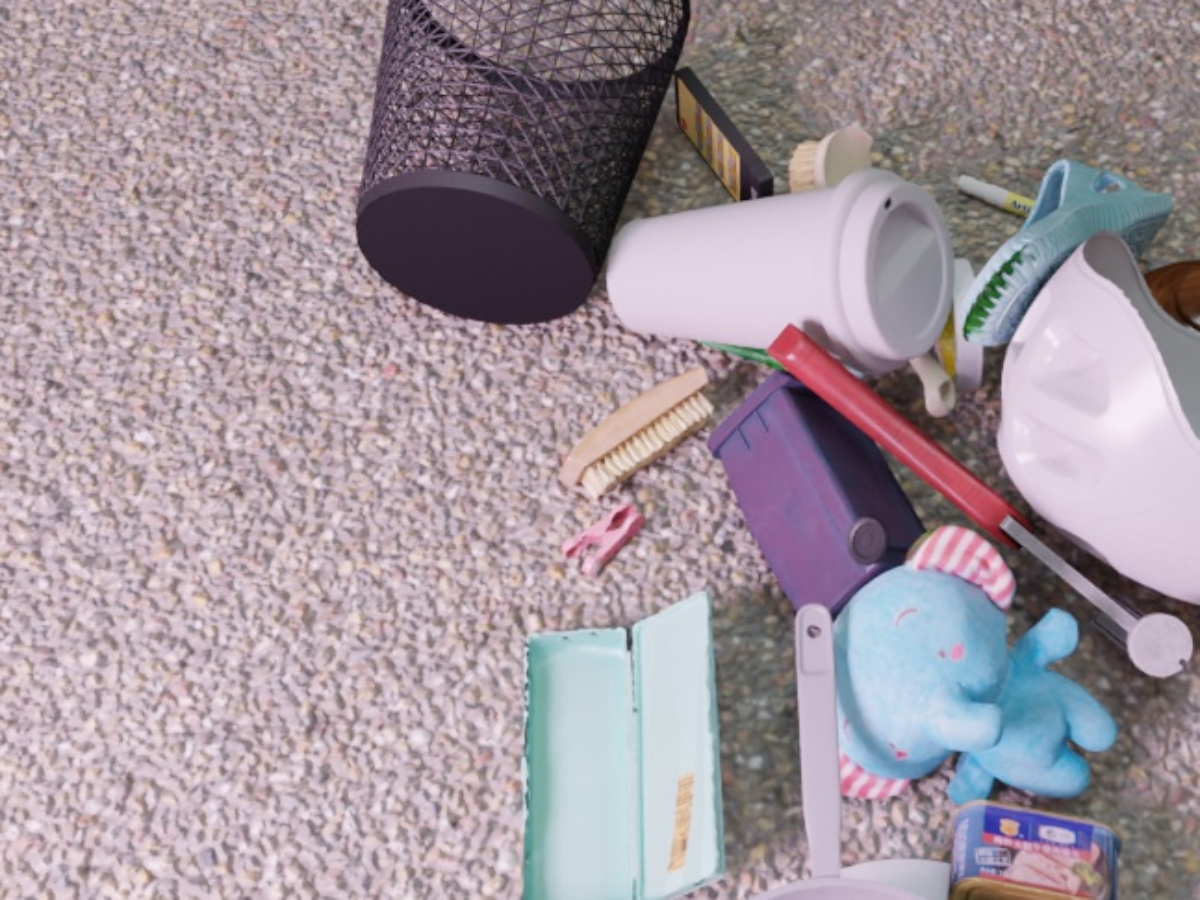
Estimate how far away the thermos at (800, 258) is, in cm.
114.5
